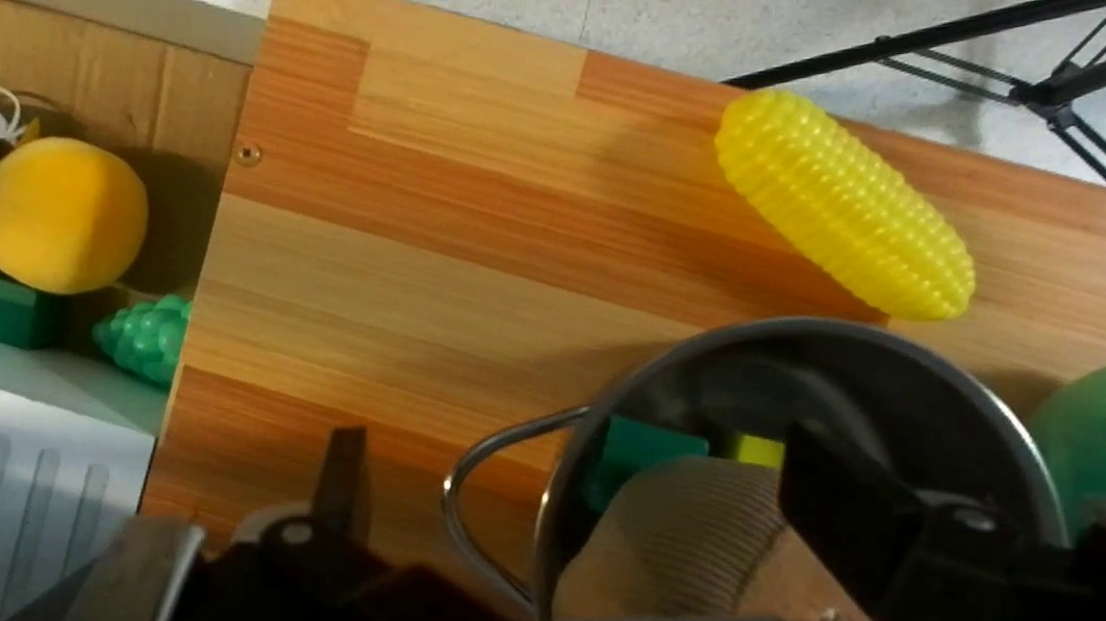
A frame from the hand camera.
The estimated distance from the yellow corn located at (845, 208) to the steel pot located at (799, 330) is 1.7in.
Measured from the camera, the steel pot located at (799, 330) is 8.1in away.
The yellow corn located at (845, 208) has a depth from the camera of 8.6in.
